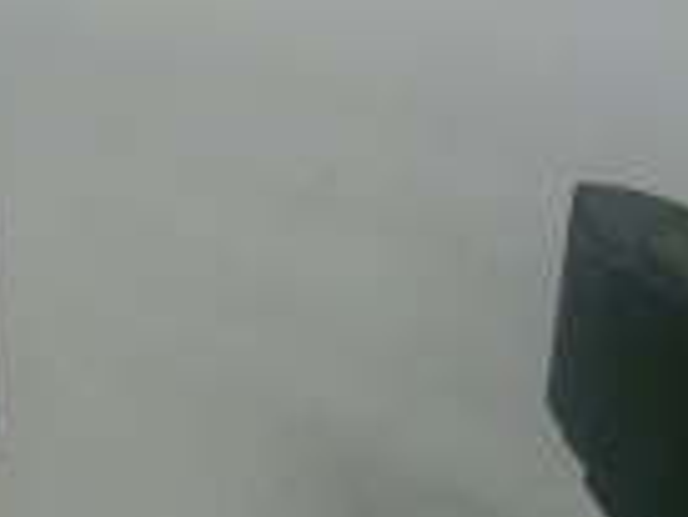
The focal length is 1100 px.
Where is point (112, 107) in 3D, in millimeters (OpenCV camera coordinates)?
(-38, -24, 175)

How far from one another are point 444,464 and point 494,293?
27 mm

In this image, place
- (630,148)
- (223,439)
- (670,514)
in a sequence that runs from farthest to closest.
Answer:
(630,148)
(223,439)
(670,514)

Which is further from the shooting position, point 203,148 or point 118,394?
point 203,148

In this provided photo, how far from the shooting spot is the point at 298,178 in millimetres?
167

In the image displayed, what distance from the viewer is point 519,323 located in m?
0.153

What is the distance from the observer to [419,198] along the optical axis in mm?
165

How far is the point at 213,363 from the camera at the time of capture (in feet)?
0.490

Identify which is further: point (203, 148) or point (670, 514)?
point (203, 148)

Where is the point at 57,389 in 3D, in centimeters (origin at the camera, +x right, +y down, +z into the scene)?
(-4.0, 1.8, 14.7)

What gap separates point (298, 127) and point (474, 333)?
44 millimetres

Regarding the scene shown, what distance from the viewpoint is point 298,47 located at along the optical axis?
0.596 ft

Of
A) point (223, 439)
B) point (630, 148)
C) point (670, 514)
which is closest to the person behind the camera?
point (670, 514)

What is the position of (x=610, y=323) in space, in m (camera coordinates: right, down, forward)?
(0.022, 0.006, 0.097)

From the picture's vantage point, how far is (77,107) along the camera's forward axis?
17.5 cm

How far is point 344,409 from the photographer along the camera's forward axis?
0.146 metres

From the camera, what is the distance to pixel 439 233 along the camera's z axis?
16.1 centimetres

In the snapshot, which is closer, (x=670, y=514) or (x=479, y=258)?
(x=670, y=514)

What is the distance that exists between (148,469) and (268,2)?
8.6cm

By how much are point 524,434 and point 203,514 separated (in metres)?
0.042

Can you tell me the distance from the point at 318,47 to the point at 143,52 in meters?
0.029

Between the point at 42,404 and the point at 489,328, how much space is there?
0.203 ft

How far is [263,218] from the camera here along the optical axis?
0.163m
